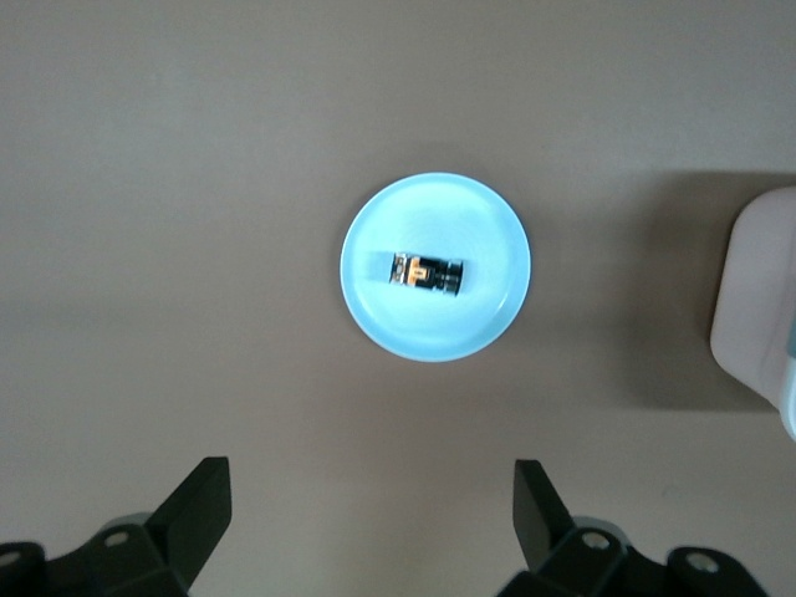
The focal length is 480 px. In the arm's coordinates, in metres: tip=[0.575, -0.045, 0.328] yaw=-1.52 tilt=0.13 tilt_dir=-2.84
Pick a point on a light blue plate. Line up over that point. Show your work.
Light blue plate: at (438, 214)
Going straight down, the gripper lands at: (381, 296)
Gap right in the image ≈ 0.058 m
Gap up in the image ≈ 0.081 m
Image right, in the arm's axes = (cos(yaw), sin(yaw)) = (cos(-1.52), sin(-1.52)) = (0.051, -0.999)
Image up, in the arm's axes = (-sin(yaw), cos(yaw)) = (0.999, 0.051)
Move = gap right × image right + gap up × image up = 0.058 × (0.051, -0.999) + 0.081 × (0.999, 0.051) = (0.084, -0.054) m
New position = tip + move = (0.575, -0.045) + (0.084, -0.054) = (0.659, -0.099) m
Distance to move = √(0.084² + (-0.054)²) = 0.100 m
Lined up to begin with (within 0.02 m)? 0.100 ≥ 0.02, so no
